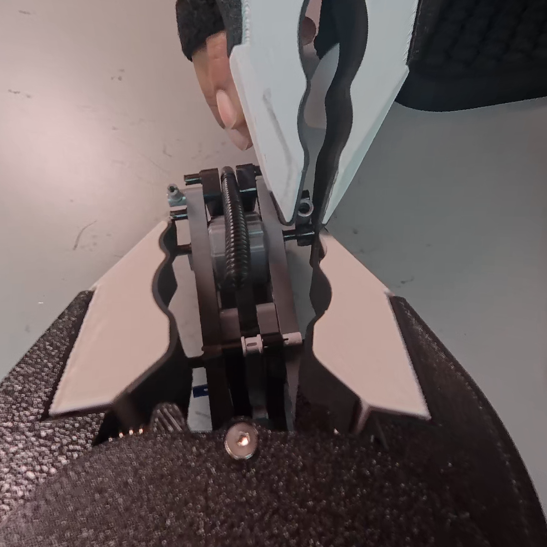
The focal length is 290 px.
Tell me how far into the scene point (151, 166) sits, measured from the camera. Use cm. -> Roughly 17.9 cm
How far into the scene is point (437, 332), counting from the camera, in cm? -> Roughly 17.9 cm
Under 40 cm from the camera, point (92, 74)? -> Yes
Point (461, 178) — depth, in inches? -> Roughly 8.0 in
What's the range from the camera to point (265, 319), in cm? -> Roughly 12.2 cm
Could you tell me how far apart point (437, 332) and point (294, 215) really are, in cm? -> Roughly 11.9 cm
